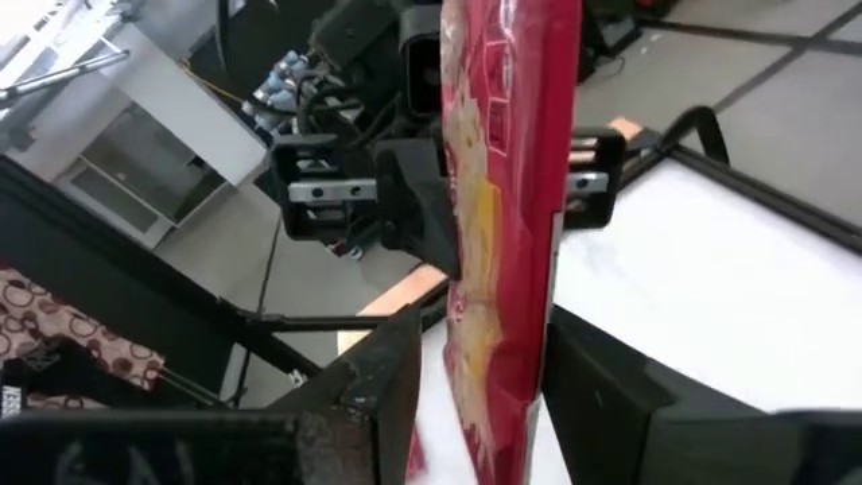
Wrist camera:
You point straight at the packet located at <505, 202> after moving 5 mm right and 32 mm up.
